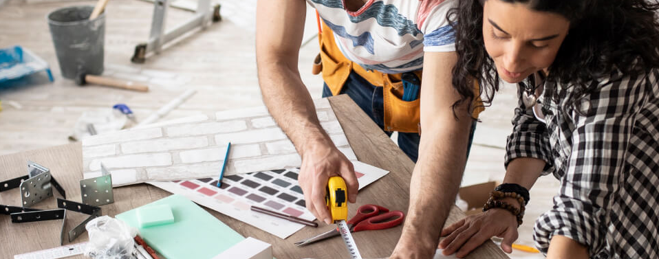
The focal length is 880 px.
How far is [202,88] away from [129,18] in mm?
992

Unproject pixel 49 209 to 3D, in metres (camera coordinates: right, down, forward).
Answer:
(-0.49, 0.14, 1.55)

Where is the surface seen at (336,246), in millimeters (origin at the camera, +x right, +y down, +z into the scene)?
(11, 192, 1457)

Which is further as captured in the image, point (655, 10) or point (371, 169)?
point (371, 169)

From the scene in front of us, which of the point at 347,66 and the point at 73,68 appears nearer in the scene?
the point at 347,66

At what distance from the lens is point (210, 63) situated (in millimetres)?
4160

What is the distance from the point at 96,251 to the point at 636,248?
0.85 meters

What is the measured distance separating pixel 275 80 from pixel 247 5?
9.82 ft

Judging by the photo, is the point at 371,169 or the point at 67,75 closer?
the point at 371,169

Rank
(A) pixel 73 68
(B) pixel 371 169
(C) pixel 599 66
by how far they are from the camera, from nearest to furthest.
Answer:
(C) pixel 599 66
(B) pixel 371 169
(A) pixel 73 68

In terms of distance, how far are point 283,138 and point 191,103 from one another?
2063 mm

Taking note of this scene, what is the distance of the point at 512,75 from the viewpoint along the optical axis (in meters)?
1.21

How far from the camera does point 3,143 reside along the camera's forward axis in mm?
3458

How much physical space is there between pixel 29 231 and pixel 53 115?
90.9 inches

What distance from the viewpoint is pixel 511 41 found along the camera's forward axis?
46.8 inches

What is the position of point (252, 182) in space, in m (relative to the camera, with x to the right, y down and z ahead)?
(-0.14, 0.10, 1.65)

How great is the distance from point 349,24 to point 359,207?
1.54 ft

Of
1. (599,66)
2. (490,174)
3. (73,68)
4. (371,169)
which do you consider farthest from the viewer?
(73,68)

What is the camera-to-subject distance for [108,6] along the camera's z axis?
483 cm

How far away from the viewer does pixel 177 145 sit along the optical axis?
1753mm

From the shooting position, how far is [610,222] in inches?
51.6

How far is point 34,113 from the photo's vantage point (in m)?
3.71

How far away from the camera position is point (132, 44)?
436 centimetres
